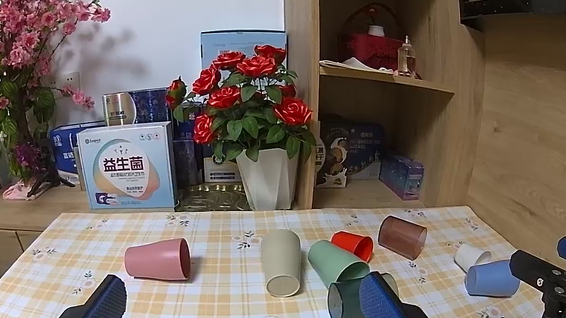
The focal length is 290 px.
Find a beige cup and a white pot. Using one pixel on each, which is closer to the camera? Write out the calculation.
Beige cup: at (281, 245), depth ≈ 47.2 cm
White pot: at (267, 179), depth ≈ 70.6 cm
Comparison: 47.2 < 70.6
Closer to the camera: beige cup
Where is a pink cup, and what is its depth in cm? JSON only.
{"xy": [165, 260], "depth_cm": 44.8}
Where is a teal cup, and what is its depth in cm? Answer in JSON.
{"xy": [333, 262], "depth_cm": 42.9}
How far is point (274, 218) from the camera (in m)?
0.693
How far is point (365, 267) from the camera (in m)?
0.417
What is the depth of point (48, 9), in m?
0.646
